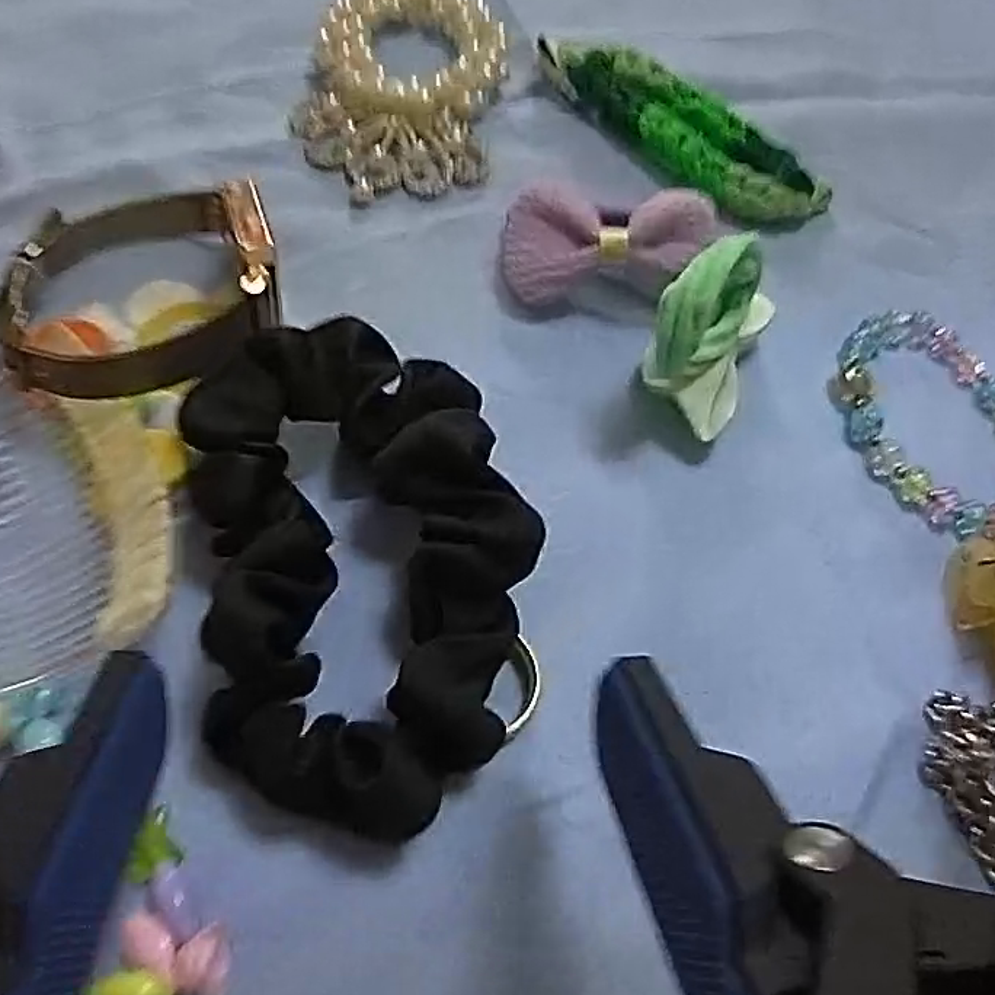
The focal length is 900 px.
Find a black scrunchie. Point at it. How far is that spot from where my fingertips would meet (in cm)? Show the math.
Where the fingertips would meet: pixel (380, 679), depth ≈ 13.1 cm
Black scrunchie: pixel (368, 776), depth ≈ 13.0 cm
Ahead = object depth - fingertip depth = 13.0 - 13.1 = -0.1 cm
Right of the fingertips ≈ -0.2 cm
Down from the fingertips ≈ 1.5 cm
Total distance = √(ahead² + right² + down²) = √((-0.1)² + (-0.2)² + 1.5²) = 1.5 cm
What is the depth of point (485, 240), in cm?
20.9
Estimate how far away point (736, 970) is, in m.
0.065
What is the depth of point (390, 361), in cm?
16.7
